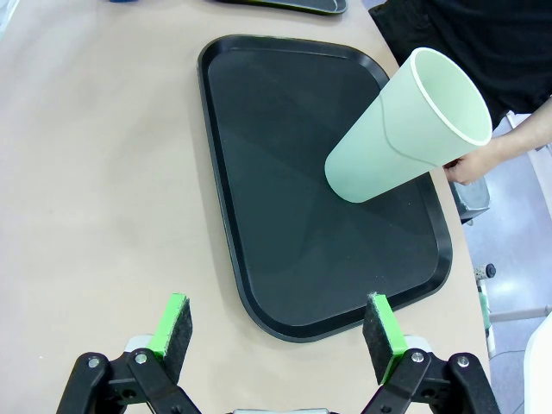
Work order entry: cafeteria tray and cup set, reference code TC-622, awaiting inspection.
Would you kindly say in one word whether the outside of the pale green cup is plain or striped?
Plain
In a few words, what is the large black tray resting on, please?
On the beige table
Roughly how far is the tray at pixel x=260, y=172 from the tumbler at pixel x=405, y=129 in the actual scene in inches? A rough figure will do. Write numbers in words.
six inches
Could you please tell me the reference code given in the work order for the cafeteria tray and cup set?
The reference code is TC-622.
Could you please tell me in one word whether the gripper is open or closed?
Open
